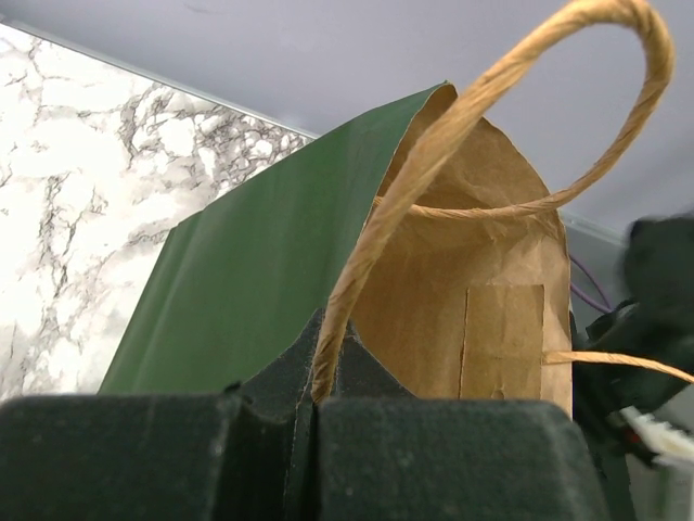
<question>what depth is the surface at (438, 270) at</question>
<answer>0.255 meters.</answer>
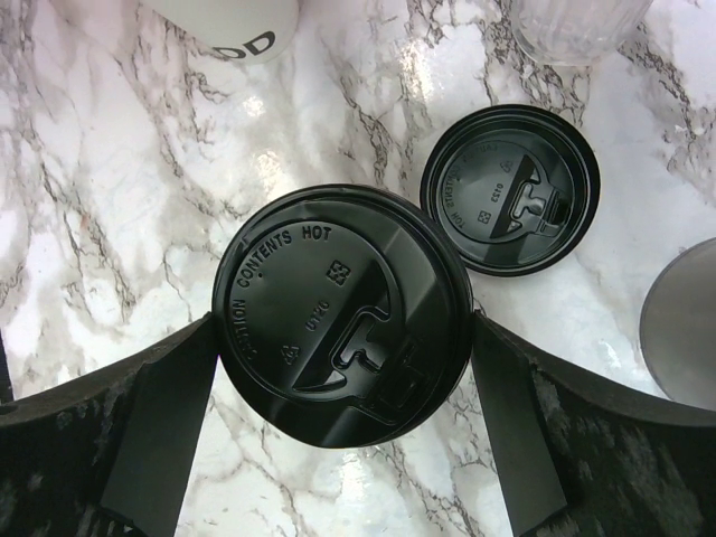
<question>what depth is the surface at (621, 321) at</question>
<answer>0.242 meters.</answer>
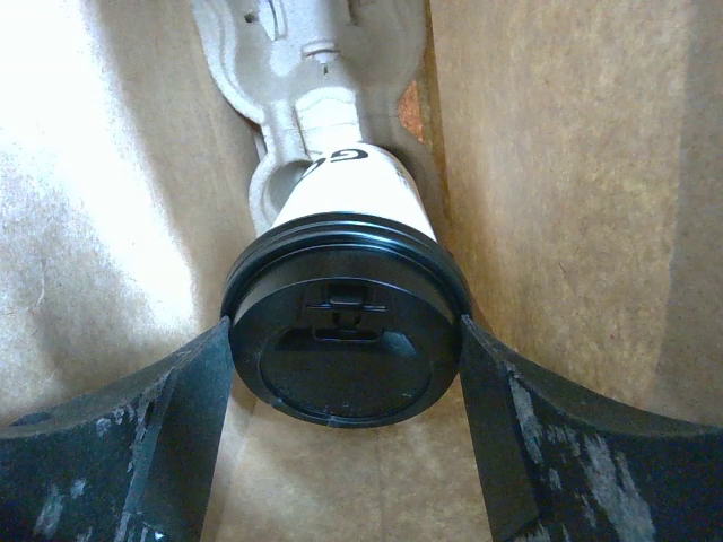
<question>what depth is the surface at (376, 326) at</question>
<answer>0.130 meters.</answer>
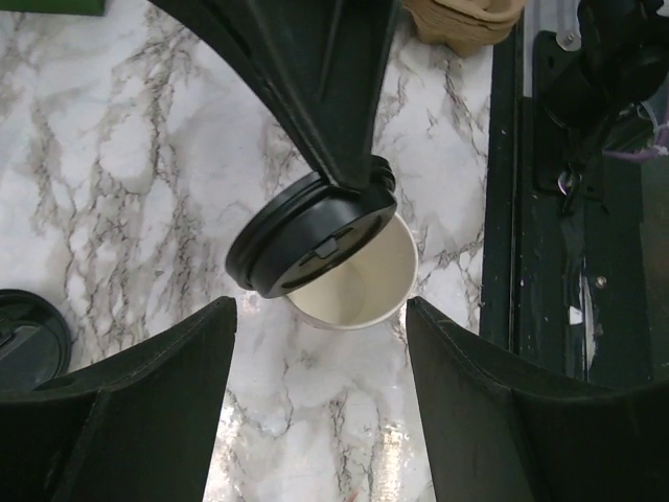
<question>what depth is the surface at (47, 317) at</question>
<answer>0.313 meters.</answer>
